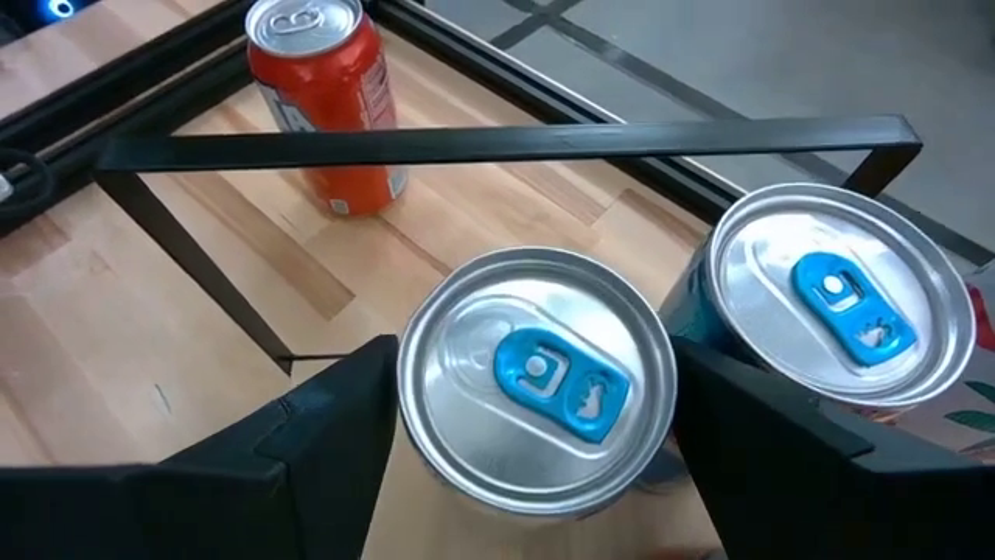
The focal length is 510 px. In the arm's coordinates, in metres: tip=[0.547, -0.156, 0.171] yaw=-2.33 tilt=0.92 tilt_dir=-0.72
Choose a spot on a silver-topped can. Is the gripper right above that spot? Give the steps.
Silver-topped can: pixel (537, 374)
Where the gripper would land: (543, 363)
Error right in the image ≈ -0.002 m
Error up in the image ≈ -0.008 m
Image right, in the arm's axes = (cos(yaw), sin(yaw)) = (cos(-2.33), sin(-2.33)) = (-0.688, -0.725)
Image up, in the arm's axes = (-sin(yaw), cos(yaw)) = (0.725, -0.688)
Move = error right · image right + error up · image up = -0.002 · (-0.688, -0.725) + (-0.008) · (0.725, -0.688) = (-0.004, 0.007) m
Goal = tip + move = (0.547, -0.156) + (-0.004, 0.007) = (0.543, -0.149) m
Distance to move = √((-0.004)² + 0.007²) = 0.008 m
Lined up (within 0.02 m)? 0.008 < 0.02, so yes
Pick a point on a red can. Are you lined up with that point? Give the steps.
Red can: pixel (316, 45)
Where the gripper would land: (543, 363)
Error right in the image ≈ -0.095 m
Error up in the image ≈ 0.172 m
Image right, in the arm's axes = (cos(yaw), sin(yaw)) = (cos(-2.33), sin(-2.33)) = (-0.688, -0.725)
Image up, in the arm's axes = (-sin(yaw), cos(yaw)) = (0.725, -0.688)
Move = error right · image right + error up · image up = -0.095 · (-0.688, -0.725) + 0.172 · (0.725, -0.688) = (0.190, -0.049) m
Goal = tip + move = (0.547, -0.156) + (0.190, -0.049) = (0.737, -0.205) m
Distance to move = √(0.190² + (-0.049)²) = 0.196 m
Lined up (within 0.02 m)? 0.196 ≥ 0.02, so no
